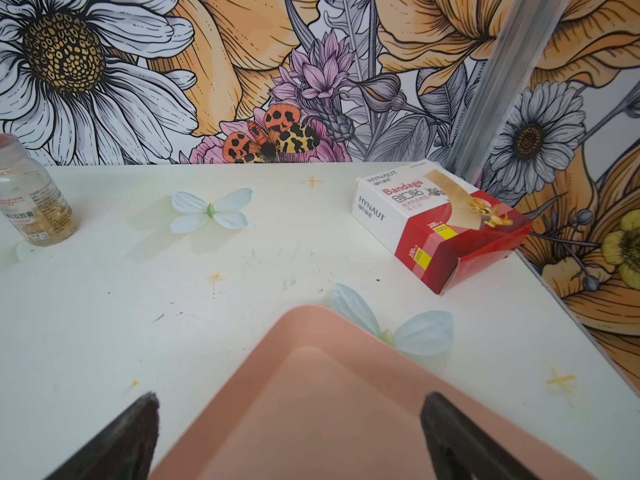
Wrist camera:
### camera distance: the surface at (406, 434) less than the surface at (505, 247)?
yes

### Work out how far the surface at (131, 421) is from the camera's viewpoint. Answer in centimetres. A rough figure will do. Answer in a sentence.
It's about 7 cm away.

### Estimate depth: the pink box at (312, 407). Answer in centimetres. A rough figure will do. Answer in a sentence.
It's about 17 cm away.

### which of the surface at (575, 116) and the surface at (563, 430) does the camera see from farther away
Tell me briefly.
Probably the surface at (575, 116).

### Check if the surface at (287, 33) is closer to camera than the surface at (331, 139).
yes

